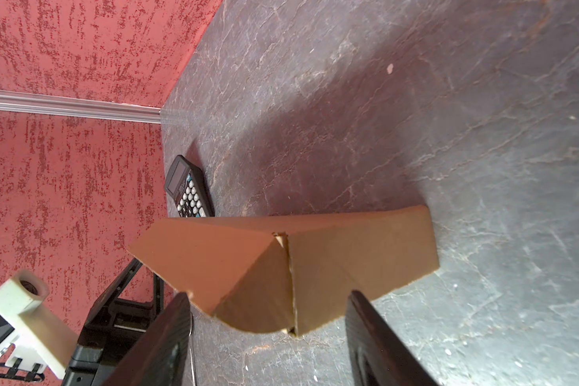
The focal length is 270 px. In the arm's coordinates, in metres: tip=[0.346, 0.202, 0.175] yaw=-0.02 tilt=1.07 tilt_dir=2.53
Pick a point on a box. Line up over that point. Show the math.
Box: at (270, 273)
Spot straight below the gripper: (456, 237)
Gap right in the image ≈ -0.012 m
Gap up in the image ≈ 0.005 m, after correcting for the viewing angle (in raw pixels, the point is below the landing spot)
Image right, in the arm's axes = (cos(yaw), sin(yaw)) = (cos(-0.02), sin(-0.02)) = (1.000, -0.020)
Image up, in the arm's axes = (-sin(yaw), cos(yaw)) = (0.020, 1.000)
Move = gap right * image right + gap up * image up = -0.012 * (1.000, -0.020) + 0.005 * (0.020, 1.000) = (-0.012, 0.005) m
Target = tip + move = (0.346, 0.202) + (-0.012, 0.005) = (0.334, 0.207) m
Distance to move = sqrt((-0.012)^2 + 0.005^2) = 0.013 m
Lined up before the move (within 0.02 m)? 0.013 < 0.02, so yes
